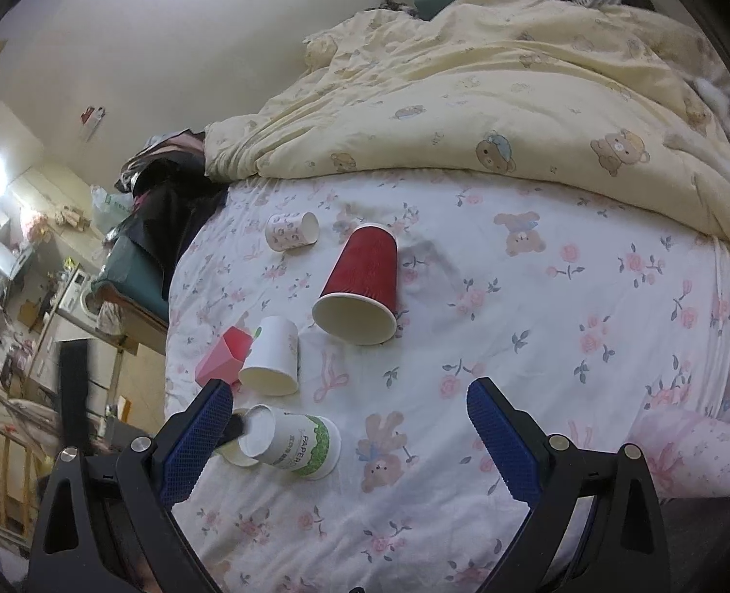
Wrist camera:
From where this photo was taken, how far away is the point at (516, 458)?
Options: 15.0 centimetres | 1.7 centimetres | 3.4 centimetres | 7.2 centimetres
7.2 centimetres

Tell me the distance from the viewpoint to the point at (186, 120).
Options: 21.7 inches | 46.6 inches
46.6 inches

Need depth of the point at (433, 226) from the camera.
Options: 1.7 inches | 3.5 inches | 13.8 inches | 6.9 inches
13.8 inches

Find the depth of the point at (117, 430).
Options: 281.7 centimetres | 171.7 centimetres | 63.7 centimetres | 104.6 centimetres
104.6 centimetres

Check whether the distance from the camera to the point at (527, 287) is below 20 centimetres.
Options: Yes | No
No

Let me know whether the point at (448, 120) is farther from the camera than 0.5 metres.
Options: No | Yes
No

